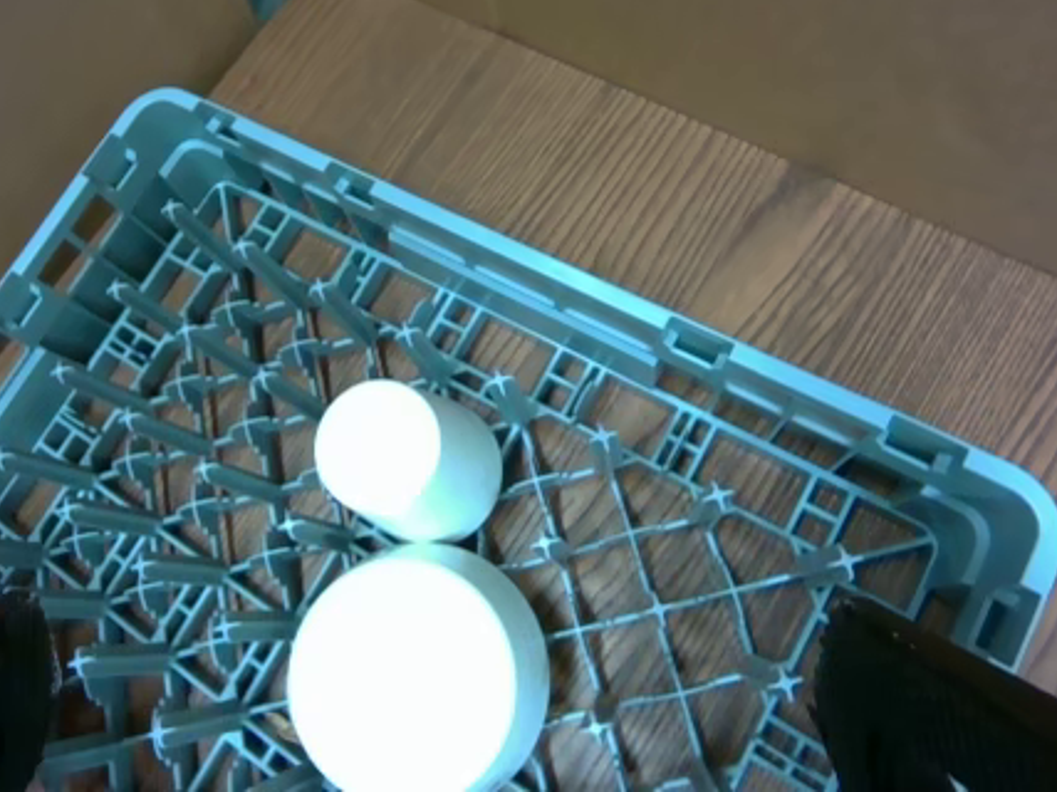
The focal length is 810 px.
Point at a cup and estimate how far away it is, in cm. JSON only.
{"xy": [409, 451], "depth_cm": 34.2}
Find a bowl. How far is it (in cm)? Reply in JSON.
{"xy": [419, 669], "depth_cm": 33.6}
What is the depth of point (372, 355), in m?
0.473
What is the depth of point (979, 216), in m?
0.415
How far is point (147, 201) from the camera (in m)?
0.497
